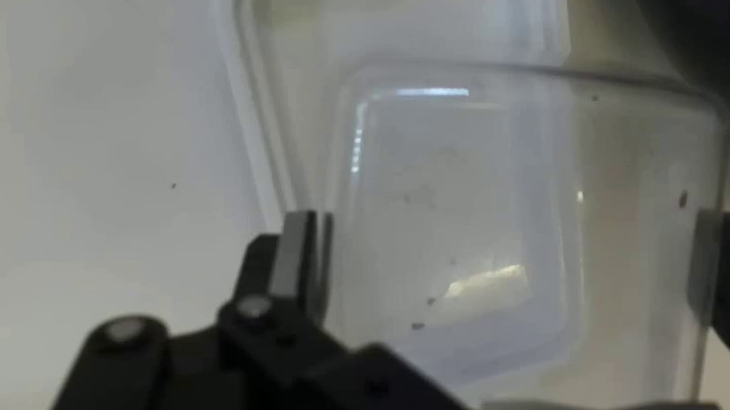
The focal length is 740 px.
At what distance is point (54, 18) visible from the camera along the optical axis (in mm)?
219

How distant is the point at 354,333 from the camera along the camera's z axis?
0.222 meters

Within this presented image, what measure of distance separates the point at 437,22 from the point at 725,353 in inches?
7.94

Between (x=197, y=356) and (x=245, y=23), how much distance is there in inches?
5.57

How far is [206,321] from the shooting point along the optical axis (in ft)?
0.876

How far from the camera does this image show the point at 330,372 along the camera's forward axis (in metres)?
0.097

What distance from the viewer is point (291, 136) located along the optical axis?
0.242 m

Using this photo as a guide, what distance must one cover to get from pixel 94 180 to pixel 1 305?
5.6 centimetres

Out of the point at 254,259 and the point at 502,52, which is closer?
the point at 254,259

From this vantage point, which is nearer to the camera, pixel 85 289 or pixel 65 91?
pixel 65 91

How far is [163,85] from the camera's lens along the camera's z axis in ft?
0.759

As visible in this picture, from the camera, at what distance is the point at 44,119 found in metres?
0.229

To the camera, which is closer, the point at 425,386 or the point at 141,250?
the point at 425,386

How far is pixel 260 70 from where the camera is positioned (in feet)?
0.771

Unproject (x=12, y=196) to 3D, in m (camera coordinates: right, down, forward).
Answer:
(-0.113, -0.003, 0.237)

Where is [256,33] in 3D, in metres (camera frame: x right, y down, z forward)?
(-0.034, -0.055, 0.231)

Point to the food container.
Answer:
[525, 197]

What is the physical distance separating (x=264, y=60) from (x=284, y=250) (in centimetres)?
11.3
